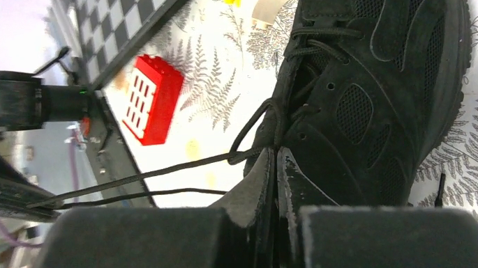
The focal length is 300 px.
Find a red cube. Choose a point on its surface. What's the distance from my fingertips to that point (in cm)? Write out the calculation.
Where the fingertips would meet: pixel (276, 153), depth ≈ 14.9 cm
Red cube: pixel (157, 81), depth ≈ 35.0 cm
Ahead = object depth - fingertip depth = 35.0 - 14.9 = 20.1 cm
Right of the fingertips ≈ -14.0 cm
Down from the fingertips ≈ -5.9 cm
Distance = sqrt(ahead^2 + right^2 + down^2) = sqrt(20.1^2 + (-14.0)^2 + (-5.9)^2) = 25.2 cm
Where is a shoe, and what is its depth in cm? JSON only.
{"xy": [367, 99], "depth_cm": 15.4}
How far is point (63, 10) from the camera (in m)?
0.628
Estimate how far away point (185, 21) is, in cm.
36.8
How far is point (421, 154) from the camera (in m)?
0.173
